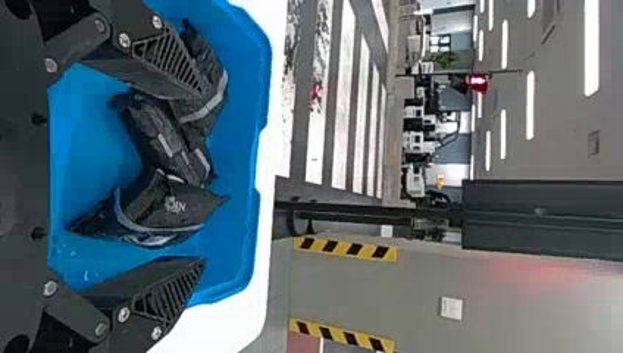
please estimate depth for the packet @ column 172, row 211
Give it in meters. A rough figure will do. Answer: 0.3 m
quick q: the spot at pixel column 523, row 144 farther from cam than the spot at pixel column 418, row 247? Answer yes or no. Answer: yes
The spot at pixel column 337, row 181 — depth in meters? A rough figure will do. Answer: 3.6 m
